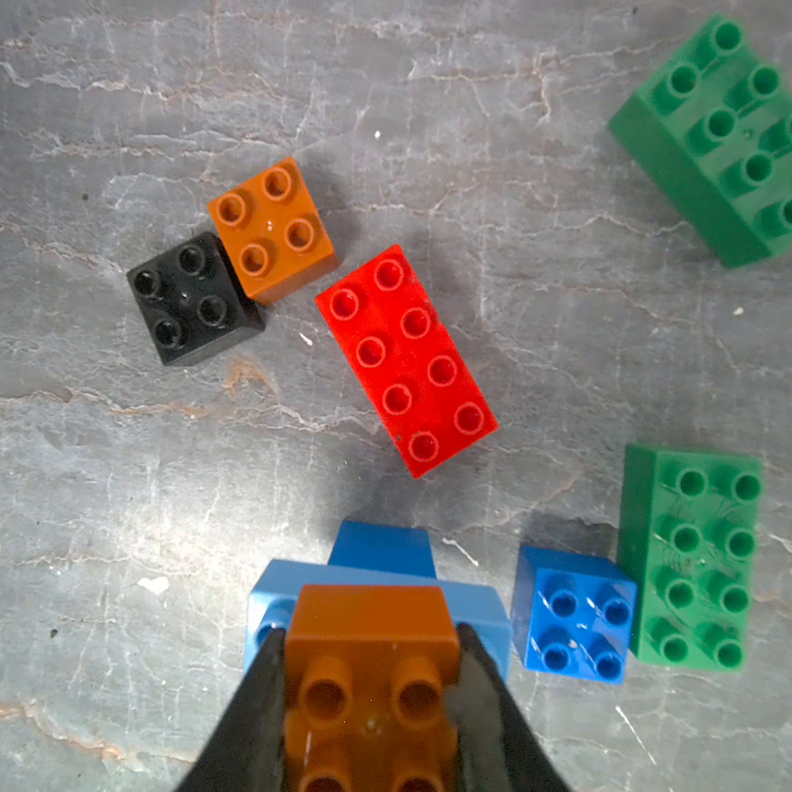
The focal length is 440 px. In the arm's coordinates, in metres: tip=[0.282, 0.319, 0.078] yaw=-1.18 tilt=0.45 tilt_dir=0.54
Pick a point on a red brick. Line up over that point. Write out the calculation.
Red brick: pixel (404, 360)
Going straight down, the gripper lands at: (372, 647)
Error right in the picture ≈ 0.006 m
Error up in the picture ≈ 0.060 m
Picture right, in the arm's axes = (cos(yaw), sin(yaw)) = (cos(-1.18), sin(-1.18)) = (0.381, -0.925)
Picture up, in the arm's axes = (-sin(yaw), cos(yaw)) = (0.925, 0.381)
Move = error right × picture right + error up × picture up = 0.006 × (0.381, -0.925) + 0.060 × (0.925, 0.381) = (0.058, 0.017) m
Target = tip + move = (0.282, 0.319) + (0.058, 0.017) = (0.340, 0.336) m
Distance to move = √(0.058² + 0.017²) = 0.060 m
Lined up before moving (within 0.02 m)? 0.060 ≥ 0.02, so no
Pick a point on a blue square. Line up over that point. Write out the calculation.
Blue square: pixel (575, 614)
Going straight down, the gripper lands at: (372, 647)
Error right in the picture ≈ 0.059 m
Error up in the picture ≈ -0.014 m (as if seen from straight overhead; perspective puts the point's pixel above the landing spot)
Picture right, in the arm's axes = (cos(yaw), sin(yaw)) = (cos(-1.18), sin(-1.18)) = (0.381, -0.925)
Picture up, in the arm's axes = (-sin(yaw), cos(yaw)) = (0.925, 0.381)
Move = error right × picture right + error up × picture up = 0.059 × (0.381, -0.925) + (-0.014) × (0.925, 0.381) = (0.010, -0.060) m
Target = tip + move = (0.282, 0.319) + (0.010, -0.060) = (0.292, 0.259) m
Distance to move = √(0.010² + (-0.060)²) = 0.061 m
Lined up before moving (within 0.02 m)? 0.061 ≥ 0.02, so no
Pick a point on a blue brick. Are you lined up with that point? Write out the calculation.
Blue brick: pixel (379, 544)
Going straight down, the gripper lands at: (372, 647)
Error right in the picture ≈ -0.002 m
Error up in the picture ≈ 0.004 m
Picture right, in the arm's axes = (cos(yaw), sin(yaw)) = (cos(-1.18), sin(-1.18)) = (0.381, -0.925)
Picture up, in the arm's axes = (-sin(yaw), cos(yaw)) = (0.925, 0.381)
Move = error right × picture right + error up × picture up = -0.002 × (0.381, -0.925) + 0.004 × (0.925, 0.381) = (0.003, 0.003) m
Target = tip + move = (0.282, 0.319) + (0.003, 0.003) = (0.285, 0.322) m
Distance to move = √(0.003² + 0.003²) = 0.004 m
Lined up (within 0.02 m)? 0.004 < 0.02, so yes
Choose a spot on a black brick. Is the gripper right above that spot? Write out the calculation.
Black brick: pixel (187, 301)
Going straight down, the gripper lands at: (372, 647)
Error right in the picture ≈ -0.063 m
Error up in the picture ≈ 0.078 m
Picture right, in the arm's axes = (cos(yaw), sin(yaw)) = (cos(-1.18), sin(-1.18)) = (0.381, -0.925)
Picture up, in the arm's axes = (-sin(yaw), cos(yaw)) = (0.925, 0.381)
Move = error right × picture right + error up × picture up = -0.063 × (0.381, -0.925) + 0.078 × (0.925, 0.381) = (0.048, 0.088) m
Target = tip + move = (0.282, 0.319) + (0.048, 0.088) = (0.330, 0.407) m
Distance to move = √(0.048² + 0.088²) = 0.100 m
Lined up (within 0.02 m)? 0.100 ≥ 0.02, so no
